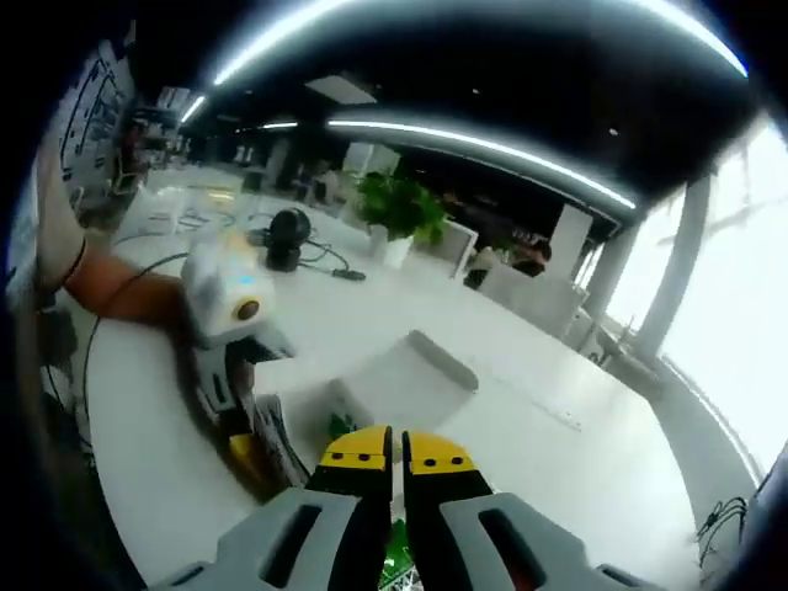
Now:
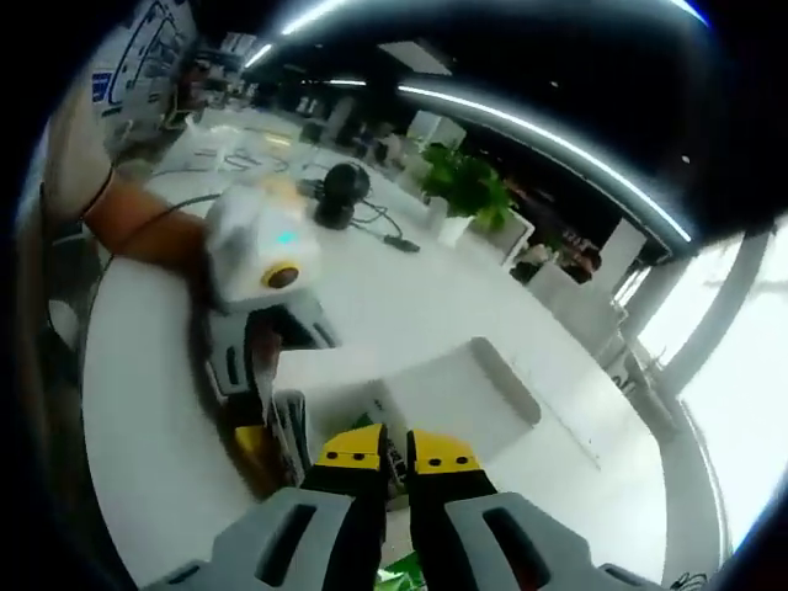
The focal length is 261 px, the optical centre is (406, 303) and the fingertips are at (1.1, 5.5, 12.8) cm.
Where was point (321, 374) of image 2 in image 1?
[291, 379]
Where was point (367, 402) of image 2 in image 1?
[330, 398]
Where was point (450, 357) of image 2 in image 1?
[392, 354]
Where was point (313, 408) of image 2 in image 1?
[288, 407]
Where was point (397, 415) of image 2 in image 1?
[359, 408]
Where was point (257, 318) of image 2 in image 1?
[233, 350]
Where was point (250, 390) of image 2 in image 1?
[236, 406]
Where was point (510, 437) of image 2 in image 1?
[455, 406]
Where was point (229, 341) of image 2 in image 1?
[213, 369]
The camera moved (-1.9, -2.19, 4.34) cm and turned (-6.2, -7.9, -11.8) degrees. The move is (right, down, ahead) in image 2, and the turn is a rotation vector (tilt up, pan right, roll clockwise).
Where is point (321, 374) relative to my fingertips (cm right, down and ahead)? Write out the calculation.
Same point in image 1: (291, 379)
Lens distortion: small
With the camera's turn undone = (291, 379) rotated by (6.2, 7.9, 11.8) degrees = (324, 327)
Disparity in y = 327 - 374 = -47 px
Pixels from centre = 327 - 303 = 24 px
Depth = (focal length × move down - pixels from centre × move ahead) / disparity = (261 × (-2.19) - 24 × 4.34) / (-47) = (-571.59 - 104.16) / (-47) = -675.75 / (-47) = 14.4 cm
Right of the camera ≈ -5.0 cm
Down from the camera ≈ 4.2 cm
Offset = (right, down, depth) - fingertips = (-5.0, 4.2, 14.4) - (1.1, 5.5, 12.8) = (-6.1, -1.3, 1.6) cm
Would closing now pinch that exact spot? no
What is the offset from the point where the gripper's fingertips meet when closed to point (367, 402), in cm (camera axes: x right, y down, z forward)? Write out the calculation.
Same point in image 1: (330, 398)
Lens distortion: small
With the camera's turn undone = (330, 398) rotated by (6.2, 7.9, 11.8) degrees = (355, 352)
Disparity in y = 352 - 402 = -50 px
Pixels from centre = 352 - 303 = 49 px
Depth = (focal length × move down - pixels from centre × move ahead) / disparity = (261 × (-2.19) - 49 × 4.34) / (-50) = (-571.59 - 212.66) / (-50) = -784.25 / (-50) = 15.7 cm
Right of the camera ≈ -2.5 cm
Down from the camera ≈ 6.3 cm
Offset = (right, down, depth) - fingertips = (-2.5, 6.3, 15.7) - (1.1, 5.5, 12.8) = (-3.6, 0.8, 2.9) cm
Would closing now pinch that exact spot? no
